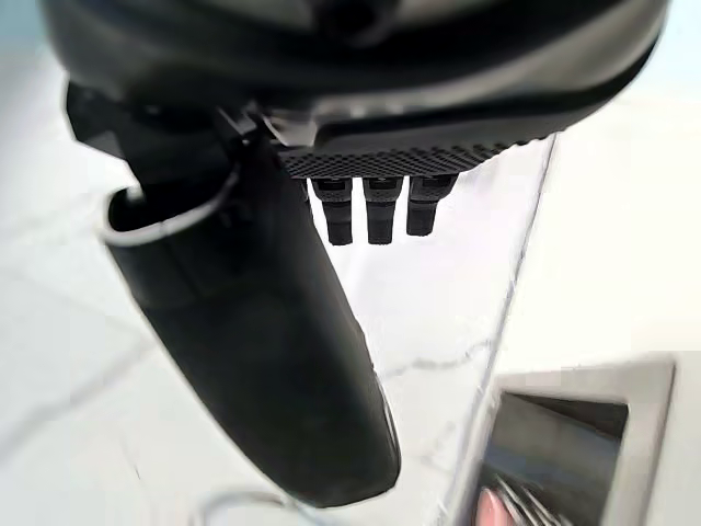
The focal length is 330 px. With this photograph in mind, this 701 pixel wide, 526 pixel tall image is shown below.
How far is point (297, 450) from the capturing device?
67 millimetres

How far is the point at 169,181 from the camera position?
5.1 centimetres

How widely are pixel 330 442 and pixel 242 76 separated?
0.068 m

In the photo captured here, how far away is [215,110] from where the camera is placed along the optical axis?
4.8cm

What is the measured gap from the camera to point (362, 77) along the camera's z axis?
0.046 meters

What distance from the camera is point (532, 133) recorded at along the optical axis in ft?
0.214

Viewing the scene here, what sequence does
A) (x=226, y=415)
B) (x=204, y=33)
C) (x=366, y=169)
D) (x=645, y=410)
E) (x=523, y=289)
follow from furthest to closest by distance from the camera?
(x=523, y=289) → (x=645, y=410) → (x=366, y=169) → (x=226, y=415) → (x=204, y=33)

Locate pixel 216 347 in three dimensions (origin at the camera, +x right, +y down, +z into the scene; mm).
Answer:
(-22, 13, 53)

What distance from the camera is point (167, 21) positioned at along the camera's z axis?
0.039 metres

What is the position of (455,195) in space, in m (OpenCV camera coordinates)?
(0.209, -0.155, 0.705)

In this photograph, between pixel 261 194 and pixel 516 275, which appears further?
pixel 516 275

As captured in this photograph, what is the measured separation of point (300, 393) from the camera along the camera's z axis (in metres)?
0.060

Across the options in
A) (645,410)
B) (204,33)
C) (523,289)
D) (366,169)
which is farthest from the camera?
(523,289)

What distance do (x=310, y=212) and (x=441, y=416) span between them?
61.1 cm

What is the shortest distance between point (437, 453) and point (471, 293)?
29.0 cm

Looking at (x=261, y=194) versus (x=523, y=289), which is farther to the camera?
(x=523, y=289)

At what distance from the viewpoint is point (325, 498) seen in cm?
8.4

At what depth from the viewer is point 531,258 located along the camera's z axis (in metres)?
0.585

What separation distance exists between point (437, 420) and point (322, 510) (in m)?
0.239

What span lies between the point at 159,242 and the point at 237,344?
0.76 inches

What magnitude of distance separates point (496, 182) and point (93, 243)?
86.8 centimetres

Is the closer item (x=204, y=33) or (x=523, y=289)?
(x=204, y=33)

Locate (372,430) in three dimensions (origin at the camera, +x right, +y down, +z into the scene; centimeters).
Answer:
(0.4, 3.8, 7.8)
